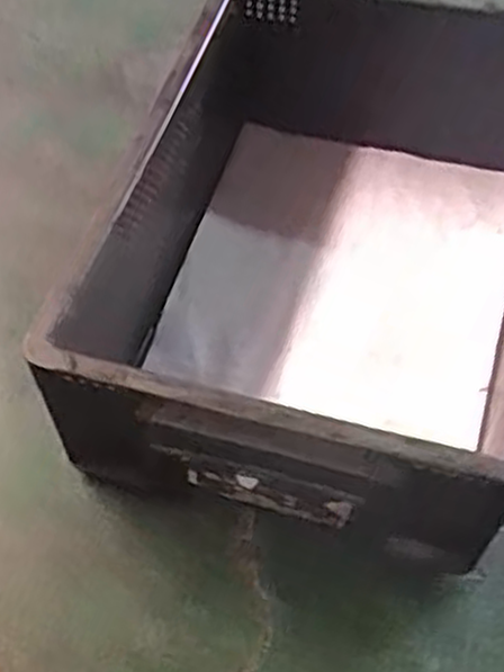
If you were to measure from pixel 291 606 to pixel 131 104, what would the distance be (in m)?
0.429

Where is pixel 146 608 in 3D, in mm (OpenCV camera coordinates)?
(-57, 147, 462)

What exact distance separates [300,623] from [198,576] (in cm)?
6.1

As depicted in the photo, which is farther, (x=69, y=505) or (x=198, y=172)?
(x=198, y=172)

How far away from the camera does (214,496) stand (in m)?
0.501

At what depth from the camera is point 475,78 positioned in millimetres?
669

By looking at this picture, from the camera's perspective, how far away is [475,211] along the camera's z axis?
0.685 meters

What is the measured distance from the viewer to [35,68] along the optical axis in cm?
79.0

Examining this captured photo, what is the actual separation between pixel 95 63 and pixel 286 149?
0.194m

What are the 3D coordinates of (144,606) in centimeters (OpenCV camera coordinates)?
(-5.8, 14.6, 46.2)

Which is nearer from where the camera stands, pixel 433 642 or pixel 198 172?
pixel 433 642

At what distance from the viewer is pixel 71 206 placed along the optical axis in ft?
2.138

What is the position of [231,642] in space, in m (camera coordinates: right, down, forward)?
(-0.011, 0.162, 0.452)

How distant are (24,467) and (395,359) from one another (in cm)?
24.0

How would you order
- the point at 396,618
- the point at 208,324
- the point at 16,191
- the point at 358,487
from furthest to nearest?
the point at 16,191
the point at 208,324
the point at 396,618
the point at 358,487

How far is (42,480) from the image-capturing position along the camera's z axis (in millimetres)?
519

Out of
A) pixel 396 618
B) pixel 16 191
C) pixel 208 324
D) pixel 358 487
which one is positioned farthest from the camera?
pixel 16 191

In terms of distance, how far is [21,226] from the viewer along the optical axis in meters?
0.641

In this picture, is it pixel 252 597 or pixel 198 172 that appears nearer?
pixel 252 597

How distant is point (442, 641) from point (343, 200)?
1.046 feet

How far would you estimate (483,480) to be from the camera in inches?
15.50

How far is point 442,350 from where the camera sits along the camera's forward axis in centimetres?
57.3

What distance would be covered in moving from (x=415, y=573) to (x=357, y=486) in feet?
0.312
